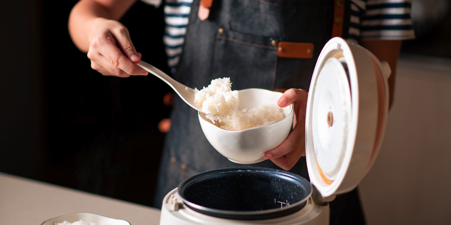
1. How far back from the lens is the white bowl @ [249, 136] (cm)? Reply in plain English.
Around 64 cm.
2. Checking: how far is the pot rim @ [244, 214] from the bowl foot @ [248, 162] (cm)? Reply in plain English.
About 19 cm apart.
3. distance from camera to the surface at [248, 13] (cm)? Reply in plain English.
Somewhere near 93 cm.
4. How far does the camera sit from the pot rim @ [244, 214] (cm)? Reply in plain English.
Its depth is about 51 cm.
5. the camera and the bowl foot @ [248, 162] more than 170 cm apart? Return a boolean.
False
6. i need the depth for the surface at [317, 40]
Use cm. Reply in plain English.
It's 94 cm away.
